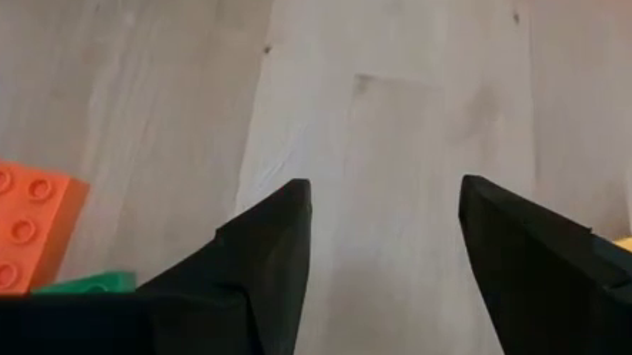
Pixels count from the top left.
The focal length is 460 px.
Which way would a fan aimed from the green block at (123, 278) at the orange block at (9, 245) push the air, right or left as seen by the camera?
left
To grab the green block at (123, 278) from the side while staying clear of the orange block at (9, 245), approach from its left or right side, camera's view?
right
